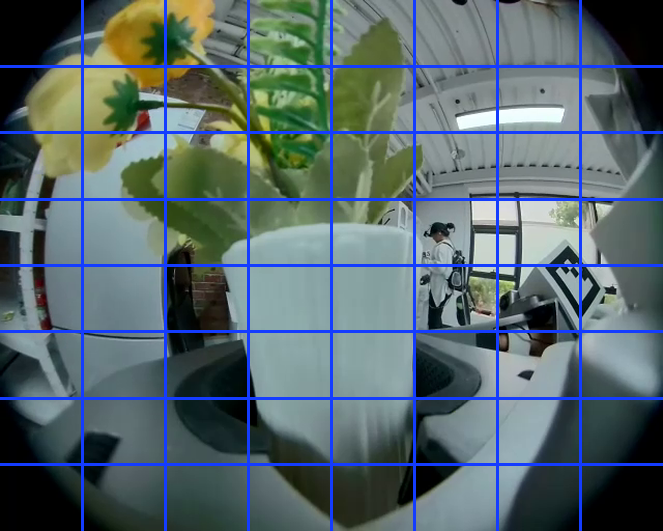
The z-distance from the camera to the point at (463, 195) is 229 cm.
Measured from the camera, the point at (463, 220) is 230 cm away.
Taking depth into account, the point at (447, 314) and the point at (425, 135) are 302 cm apart.
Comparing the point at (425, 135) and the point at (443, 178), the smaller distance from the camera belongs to the point at (425, 135).
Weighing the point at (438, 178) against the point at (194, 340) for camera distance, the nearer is the point at (194, 340).
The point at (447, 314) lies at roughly 242 cm from the camera.
